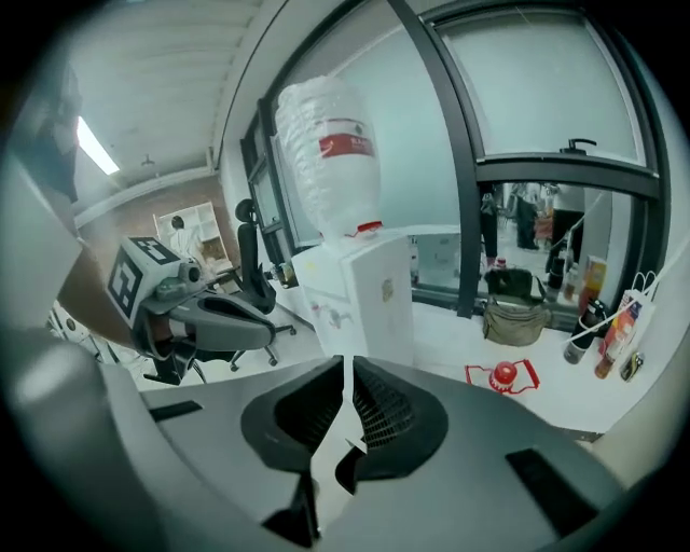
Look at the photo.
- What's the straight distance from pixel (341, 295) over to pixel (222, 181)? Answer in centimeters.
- About 364.6 centimeters apart.
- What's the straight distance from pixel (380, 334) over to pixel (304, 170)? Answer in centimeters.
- About 50.4 centimeters apart.
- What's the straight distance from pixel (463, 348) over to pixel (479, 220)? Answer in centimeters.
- About 53.8 centimeters apart.
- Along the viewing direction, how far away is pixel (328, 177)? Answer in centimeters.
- Maybe 36.3 centimeters.
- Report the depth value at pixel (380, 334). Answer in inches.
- That's 18.3 inches.
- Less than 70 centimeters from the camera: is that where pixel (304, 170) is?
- yes
